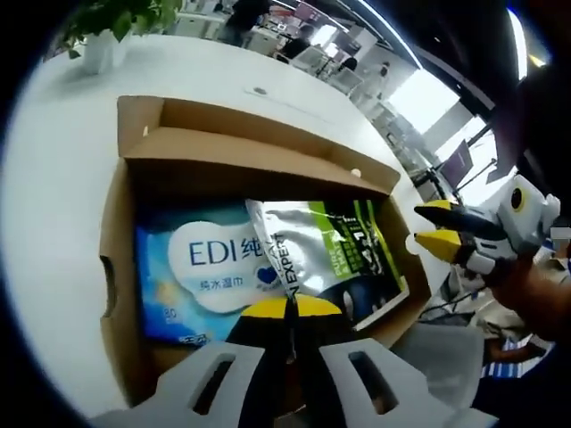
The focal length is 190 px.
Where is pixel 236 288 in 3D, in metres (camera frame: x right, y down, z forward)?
(-0.042, 0.057, 0.130)

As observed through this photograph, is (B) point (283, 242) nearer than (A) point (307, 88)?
Yes

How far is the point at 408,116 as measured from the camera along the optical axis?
3.85 m

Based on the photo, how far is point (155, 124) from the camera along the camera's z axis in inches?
6.27

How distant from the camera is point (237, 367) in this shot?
0.04 meters

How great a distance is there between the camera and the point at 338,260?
0.492 ft

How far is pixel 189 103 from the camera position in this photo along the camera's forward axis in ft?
0.62

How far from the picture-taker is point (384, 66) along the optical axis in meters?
2.31

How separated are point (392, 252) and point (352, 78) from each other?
10.455 ft

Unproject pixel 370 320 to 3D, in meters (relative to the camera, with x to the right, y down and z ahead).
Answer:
(0.069, 0.095, 0.136)

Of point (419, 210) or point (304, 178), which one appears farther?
point (419, 210)

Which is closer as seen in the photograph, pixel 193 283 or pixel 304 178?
pixel 193 283

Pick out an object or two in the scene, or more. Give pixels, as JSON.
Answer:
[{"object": "white round table", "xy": [53, 178]}]

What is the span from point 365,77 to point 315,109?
10.434ft

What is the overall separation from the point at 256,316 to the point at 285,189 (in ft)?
0.35

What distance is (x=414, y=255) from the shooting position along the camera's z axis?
0.659 ft

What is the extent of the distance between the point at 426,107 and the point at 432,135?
82.6 centimetres

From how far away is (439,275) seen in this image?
17.00 inches
